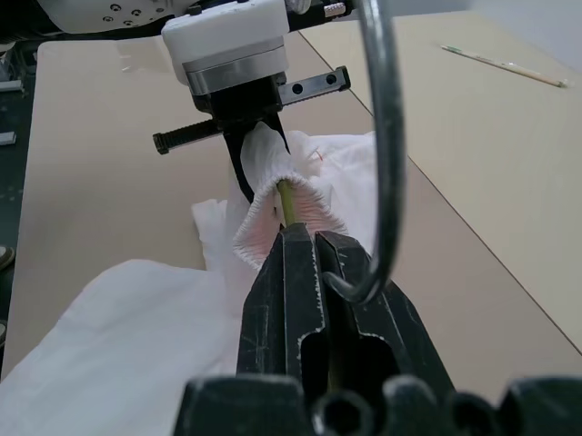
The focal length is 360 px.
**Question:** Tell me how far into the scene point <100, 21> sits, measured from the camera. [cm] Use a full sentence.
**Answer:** Seen from the camera, point <100, 21> lies at a depth of 23.2 cm.

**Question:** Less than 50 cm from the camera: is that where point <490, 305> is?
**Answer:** yes

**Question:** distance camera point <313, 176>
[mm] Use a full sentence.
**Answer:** Seen from the camera, point <313, 176> lies at a depth of 327 mm.

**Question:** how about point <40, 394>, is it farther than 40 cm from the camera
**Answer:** no

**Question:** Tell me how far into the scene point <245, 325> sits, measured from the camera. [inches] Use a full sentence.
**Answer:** In camera coordinates, point <245, 325> has a depth of 2.4 in.

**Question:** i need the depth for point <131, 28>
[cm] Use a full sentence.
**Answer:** Point <131, 28> has a depth from the camera of 24.1 cm.

